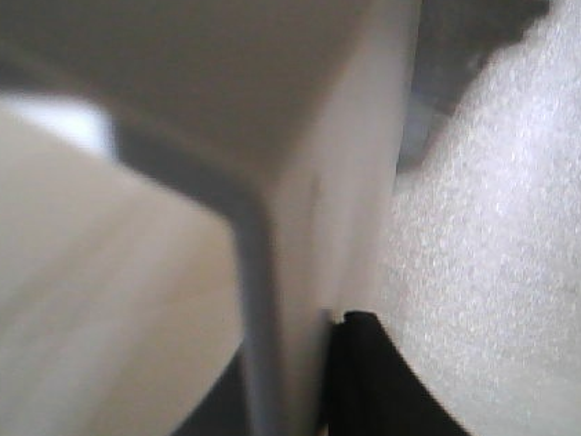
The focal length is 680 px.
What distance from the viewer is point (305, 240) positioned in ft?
0.248

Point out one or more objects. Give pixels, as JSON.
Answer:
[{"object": "trash bin", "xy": [76, 297]}]

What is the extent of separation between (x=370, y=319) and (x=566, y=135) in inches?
20.56

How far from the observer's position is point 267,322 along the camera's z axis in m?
0.104

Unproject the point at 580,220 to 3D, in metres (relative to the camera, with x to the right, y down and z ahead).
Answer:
(0.254, 0.002, 0.596)

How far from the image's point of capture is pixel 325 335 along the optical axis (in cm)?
10.5

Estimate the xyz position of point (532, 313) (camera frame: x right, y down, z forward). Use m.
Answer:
(0.224, 0.089, 0.633)

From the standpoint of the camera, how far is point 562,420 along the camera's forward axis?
2.206ft

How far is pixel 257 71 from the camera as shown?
6.7 centimetres

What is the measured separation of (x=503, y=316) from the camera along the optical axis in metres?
0.633

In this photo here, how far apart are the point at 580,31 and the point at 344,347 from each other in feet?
1.741

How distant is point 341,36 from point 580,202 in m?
0.567

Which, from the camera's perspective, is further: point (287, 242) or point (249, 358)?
point (249, 358)

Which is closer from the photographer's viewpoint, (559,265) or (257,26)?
(257,26)

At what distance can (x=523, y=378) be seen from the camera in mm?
652

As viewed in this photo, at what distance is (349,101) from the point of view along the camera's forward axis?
0.086 m

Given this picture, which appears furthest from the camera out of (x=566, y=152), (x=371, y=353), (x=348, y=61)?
(x=566, y=152)
